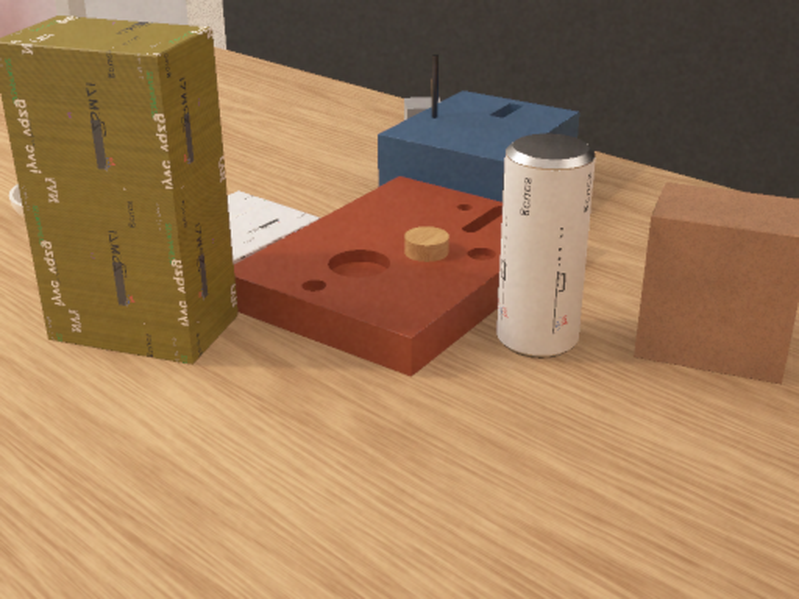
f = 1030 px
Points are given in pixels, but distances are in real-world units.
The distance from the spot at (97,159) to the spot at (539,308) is 0.277 meters.
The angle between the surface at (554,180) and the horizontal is 90 degrees.
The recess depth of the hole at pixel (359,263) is 0.009 meters.
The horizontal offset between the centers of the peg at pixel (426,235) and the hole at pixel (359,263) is 0.050 meters.
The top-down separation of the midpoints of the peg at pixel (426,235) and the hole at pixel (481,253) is 0.039 meters.
